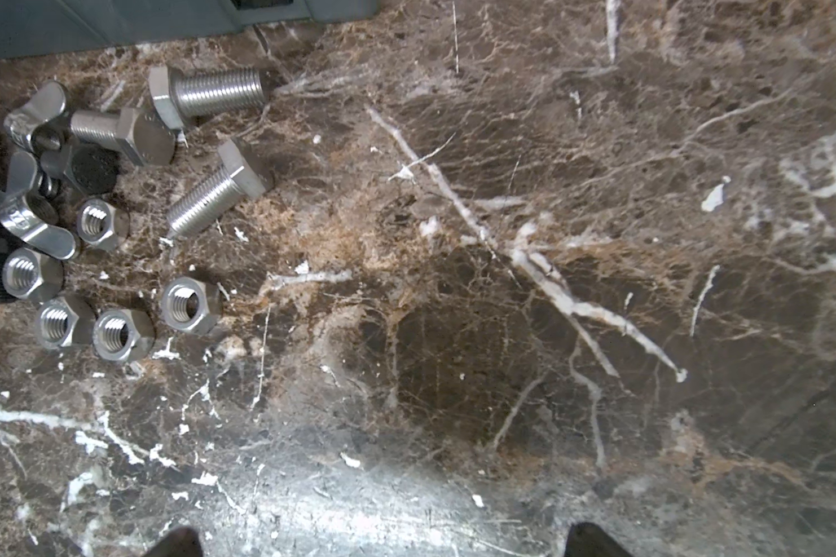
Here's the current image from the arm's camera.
Suppose a robot must pull the grey organiser box at column 56, row 26, not push it, so it lines up with the image centre. Which side of the grey organiser box at column 56, row 26 should the gripper hold, left or right?
=> Right.
Starting from the centre of the picture, which direction leads toward the silver screw at column 207, row 94, left or right?
=> Left.
If the robot kept only the right half of the image, would the silver nut at column 124, row 336 still be visible?
=> No.
